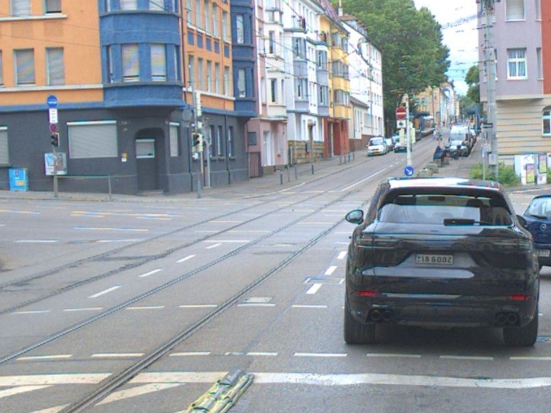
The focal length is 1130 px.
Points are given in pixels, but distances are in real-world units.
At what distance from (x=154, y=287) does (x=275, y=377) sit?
28.1 ft

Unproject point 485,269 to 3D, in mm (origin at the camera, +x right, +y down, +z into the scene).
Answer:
(1948, 559, 10423)

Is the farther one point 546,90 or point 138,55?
point 546,90

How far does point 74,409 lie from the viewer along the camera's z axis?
858 centimetres

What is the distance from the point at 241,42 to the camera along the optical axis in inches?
2923

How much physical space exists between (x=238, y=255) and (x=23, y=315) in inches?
364

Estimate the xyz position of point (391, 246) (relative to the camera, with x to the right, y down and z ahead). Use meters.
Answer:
(1.06, 0.35, 10.42)

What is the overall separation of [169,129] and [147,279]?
40204 millimetres

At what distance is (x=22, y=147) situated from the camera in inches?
2306

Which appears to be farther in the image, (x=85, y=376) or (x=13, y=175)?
(x=13, y=175)

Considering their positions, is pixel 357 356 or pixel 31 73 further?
pixel 31 73

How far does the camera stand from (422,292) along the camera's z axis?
34.3ft

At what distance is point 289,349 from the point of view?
11.3m

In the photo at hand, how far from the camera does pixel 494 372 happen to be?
9.98m

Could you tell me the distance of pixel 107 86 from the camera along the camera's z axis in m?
57.1

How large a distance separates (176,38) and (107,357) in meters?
47.3

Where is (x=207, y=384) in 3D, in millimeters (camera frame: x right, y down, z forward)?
(-542, 1378, 9385)

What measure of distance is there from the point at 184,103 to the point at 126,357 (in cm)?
4763

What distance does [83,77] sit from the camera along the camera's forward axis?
5776 centimetres

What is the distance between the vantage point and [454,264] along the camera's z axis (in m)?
10.5

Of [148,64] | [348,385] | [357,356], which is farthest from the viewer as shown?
[148,64]

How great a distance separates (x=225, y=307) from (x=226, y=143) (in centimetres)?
5596

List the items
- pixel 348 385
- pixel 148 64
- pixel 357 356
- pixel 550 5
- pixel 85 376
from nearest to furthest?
pixel 348 385
pixel 85 376
pixel 357 356
pixel 148 64
pixel 550 5
